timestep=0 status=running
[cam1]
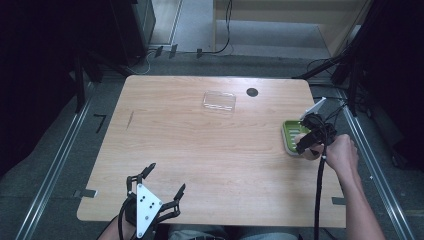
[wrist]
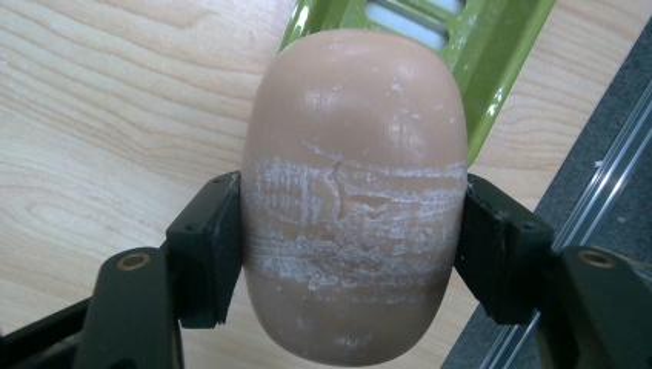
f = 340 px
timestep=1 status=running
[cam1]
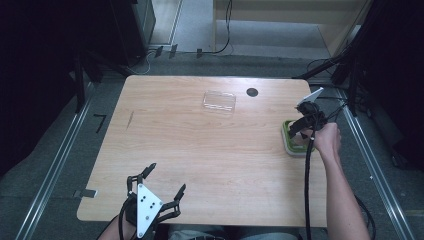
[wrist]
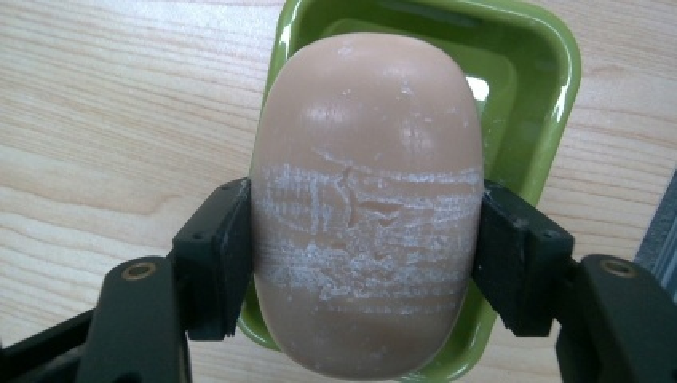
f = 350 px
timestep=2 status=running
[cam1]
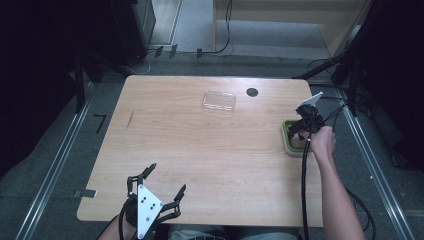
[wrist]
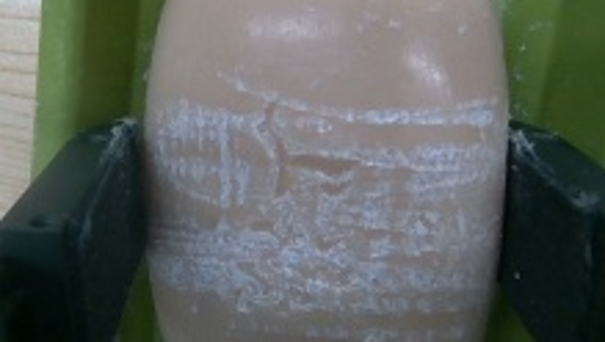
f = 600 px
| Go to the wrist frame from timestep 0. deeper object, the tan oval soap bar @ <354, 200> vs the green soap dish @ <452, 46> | The green soap dish |
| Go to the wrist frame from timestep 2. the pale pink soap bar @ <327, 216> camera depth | 78 millimeters |
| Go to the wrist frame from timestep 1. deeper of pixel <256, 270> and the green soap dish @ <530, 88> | The green soap dish @ <530, 88> |
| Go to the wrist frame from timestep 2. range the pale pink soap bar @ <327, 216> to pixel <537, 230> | 28 millimeters |
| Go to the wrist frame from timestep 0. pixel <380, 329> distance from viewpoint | 79 millimeters |
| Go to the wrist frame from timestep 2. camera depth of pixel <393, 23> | 72 millimeters |
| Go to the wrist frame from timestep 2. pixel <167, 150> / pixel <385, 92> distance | 30 millimeters |
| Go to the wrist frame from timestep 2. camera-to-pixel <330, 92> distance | 73 millimeters |
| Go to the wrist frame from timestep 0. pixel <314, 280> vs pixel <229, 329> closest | Pixel <314, 280> |
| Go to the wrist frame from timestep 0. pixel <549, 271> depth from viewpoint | 69 millimeters |
